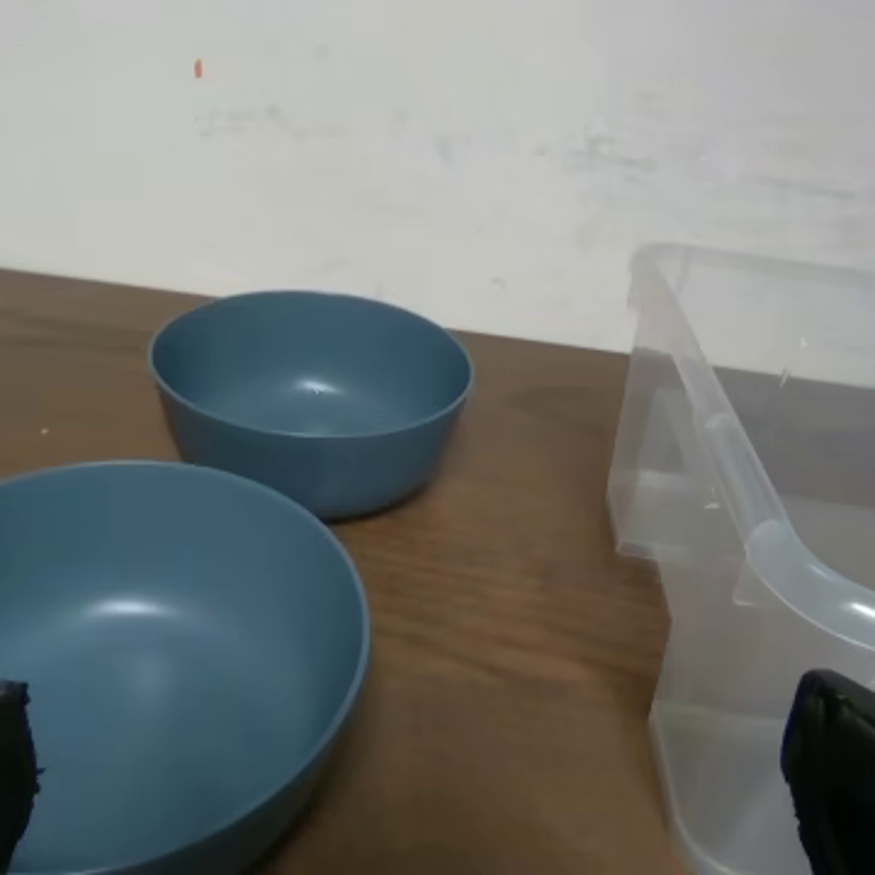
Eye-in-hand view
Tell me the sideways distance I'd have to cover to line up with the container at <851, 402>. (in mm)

Roughly 242 mm to the right for the container at <851, 402>.

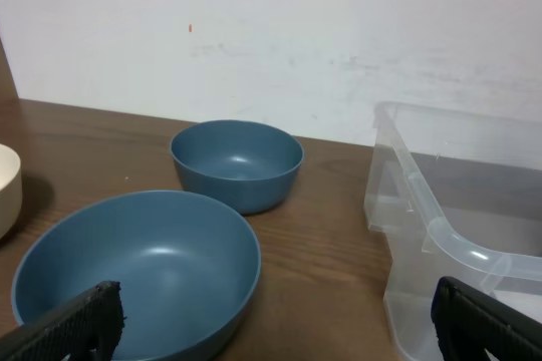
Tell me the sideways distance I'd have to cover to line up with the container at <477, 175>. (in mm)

Roughly 266 mm to the right for the container at <477, 175>.

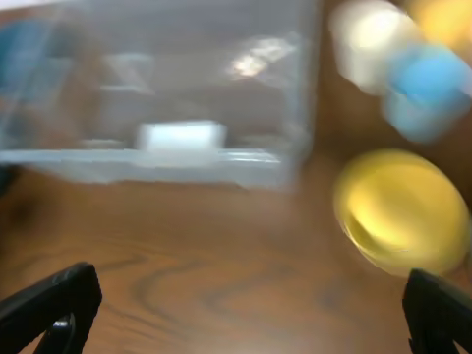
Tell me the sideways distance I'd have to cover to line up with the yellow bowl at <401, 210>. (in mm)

Roughly 174 mm to the right for the yellow bowl at <401, 210>.

